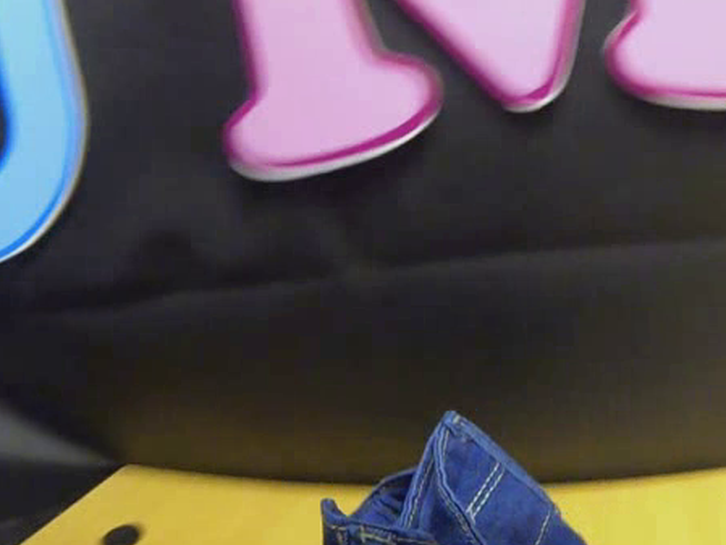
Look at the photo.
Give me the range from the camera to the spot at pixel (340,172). Its depth is about 29.9 cm.
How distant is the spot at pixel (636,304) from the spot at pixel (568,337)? Estimated: 4.9 cm.
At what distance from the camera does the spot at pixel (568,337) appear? It's about 30.2 cm away.
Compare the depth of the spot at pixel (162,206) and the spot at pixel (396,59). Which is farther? The spot at pixel (162,206) is further.
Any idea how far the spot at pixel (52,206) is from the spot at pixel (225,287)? roughly 17.1 cm
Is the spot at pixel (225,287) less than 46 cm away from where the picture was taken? yep
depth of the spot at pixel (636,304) It's roughly 28.1 cm from the lens.
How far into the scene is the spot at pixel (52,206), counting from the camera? Roughly 36.1 cm.
